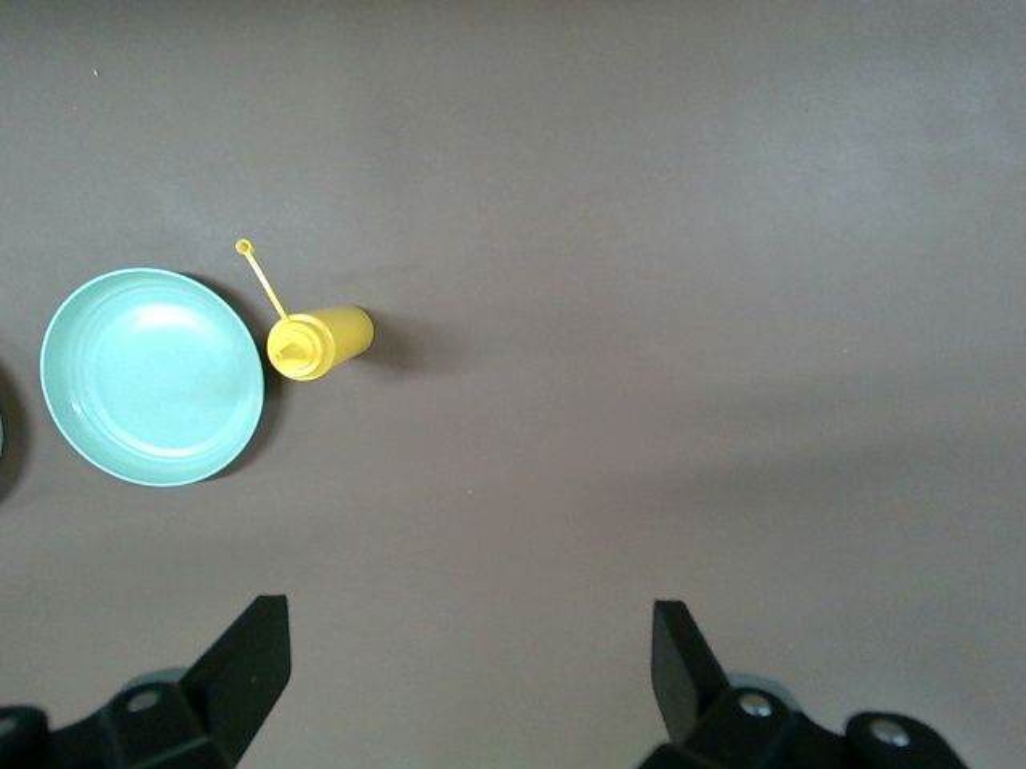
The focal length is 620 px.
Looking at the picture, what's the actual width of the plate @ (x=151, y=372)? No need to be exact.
20 cm, roughly.
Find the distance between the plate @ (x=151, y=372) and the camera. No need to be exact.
Depth: 57 cm.
